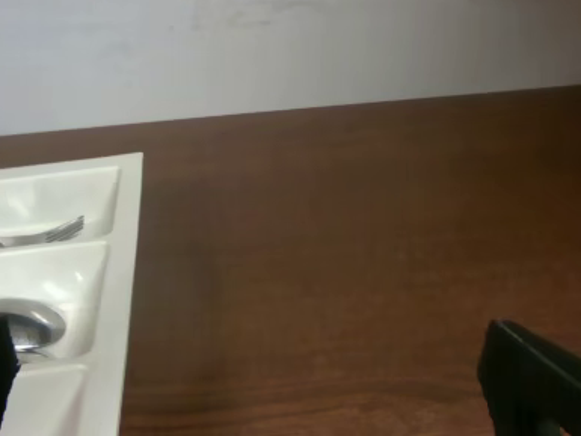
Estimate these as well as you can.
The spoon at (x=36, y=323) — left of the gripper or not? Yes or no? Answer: yes
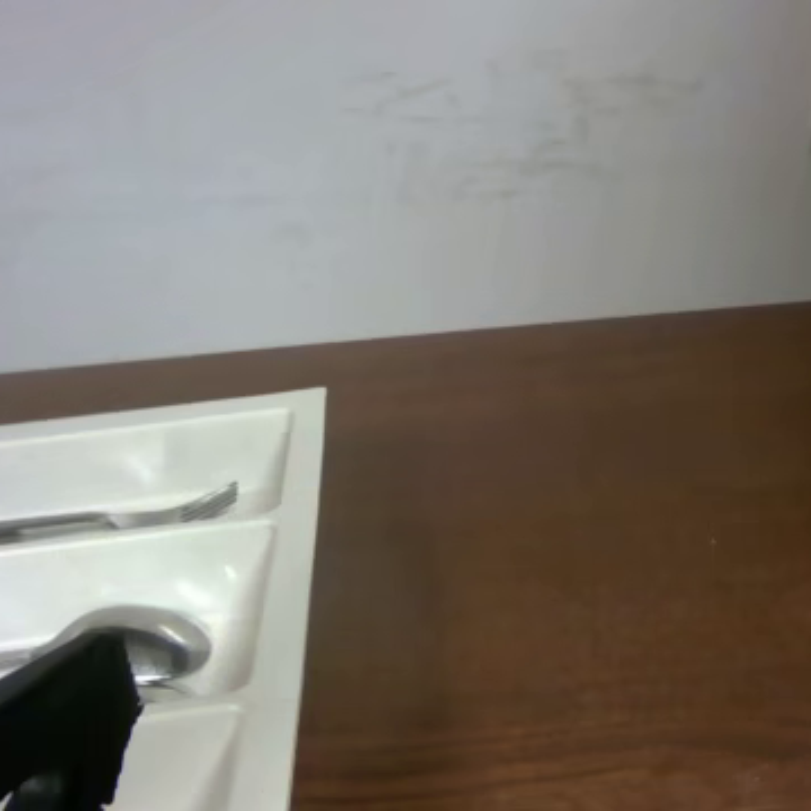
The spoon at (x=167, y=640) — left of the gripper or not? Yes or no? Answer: yes
